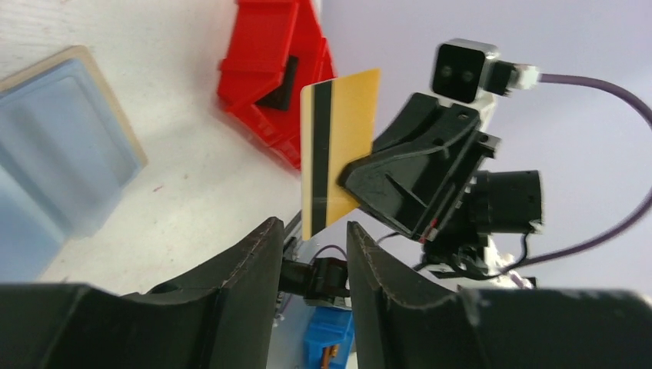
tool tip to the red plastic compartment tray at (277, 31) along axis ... 0.298m
